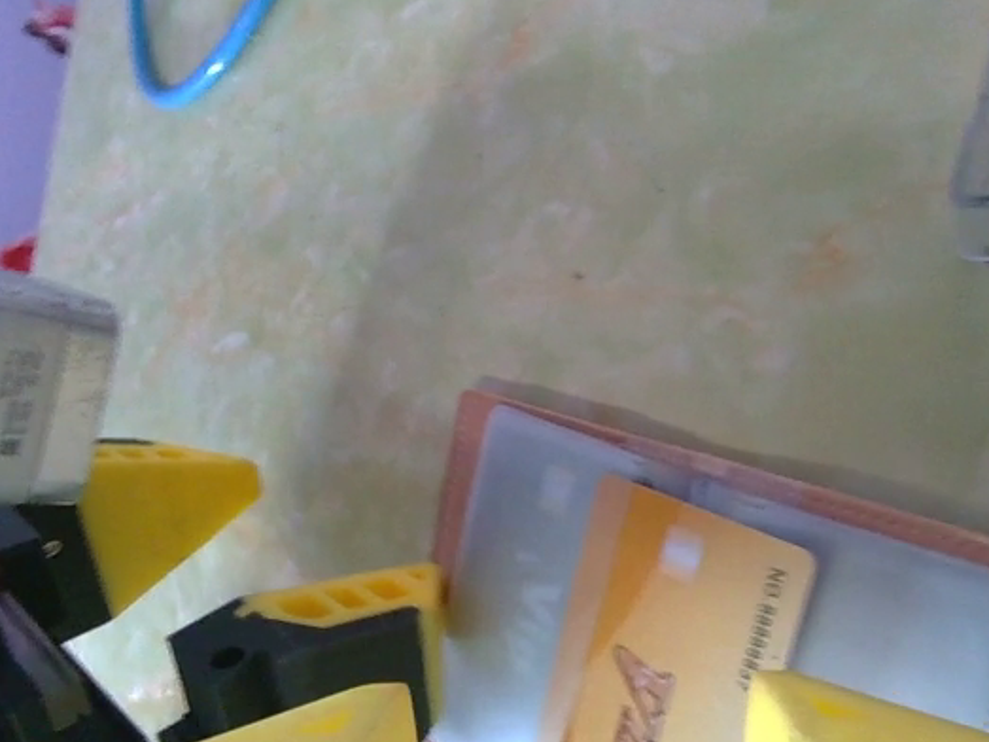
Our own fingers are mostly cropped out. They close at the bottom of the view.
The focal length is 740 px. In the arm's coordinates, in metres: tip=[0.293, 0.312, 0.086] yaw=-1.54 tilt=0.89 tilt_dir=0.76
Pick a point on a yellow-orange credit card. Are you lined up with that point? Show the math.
Yellow-orange credit card: at (681, 667)
Where the gripper would land, going straight down: (807, 651)
Error right in the picture ≈ -0.029 m
Error up in the picture ≈ -0.005 m
Picture right, in the arm's axes = (cos(yaw), sin(yaw)) = (cos(-1.54), sin(-1.54)) = (0.031, -1.000)
Picture up, in the arm's axes = (-sin(yaw), cos(yaw)) = (1.000, 0.031)
Move = error right * picture right + error up * picture up = -0.029 * (0.031, -1.000) + (-0.005) * (1.000, 0.031) = (-0.006, 0.029) m
Target = tip + move = (0.293, 0.312) + (-0.006, 0.029) = (0.287, 0.341) m
Length of the move = sqrt((-0.006)^2 + 0.029^2) = 0.030 m
Lined up (within 0.02 m)? 0.030 >= 0.02, so no
